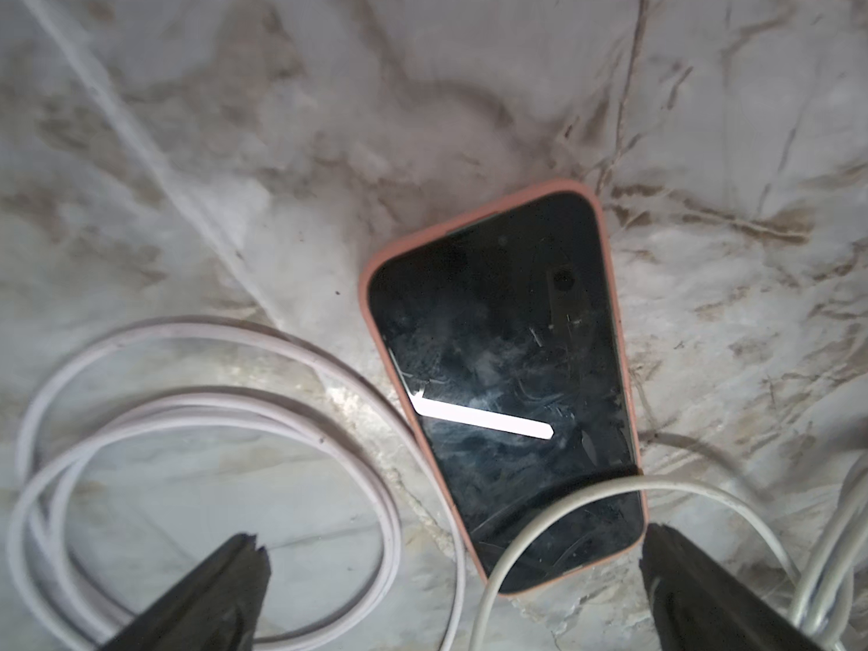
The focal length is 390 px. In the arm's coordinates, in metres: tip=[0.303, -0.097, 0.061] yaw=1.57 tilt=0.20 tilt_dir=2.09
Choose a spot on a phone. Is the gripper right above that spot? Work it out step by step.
Phone: at (486, 300)
Where the gripper would land: (434, 443)
Offset right in the picture ≈ 0.016 m
Offset up in the picture ≈ 0.046 m
Picture right, in the arm's axes = (cos(yaw), sin(yaw)) = (cos(1.57), sin(1.57)) = (0.001, 1.000)
Picture up, in the arm's axes = (-sin(yaw), cos(yaw)) = (-1.000, 0.001)
Move = offset right × picture right + offset up × picture up = 0.016 × (0.001, 1.000) + 0.046 × (-1.000, 0.001) = (-0.046, 0.016) m
Goal = tip + move = (0.303, -0.097) + (-0.046, 0.016) = (0.257, -0.081) m
Distance to move = √((-0.046)² + 0.016²) = 0.049 m
Lined up (within 0.02 m)? 0.049 ≥ 0.02, so no
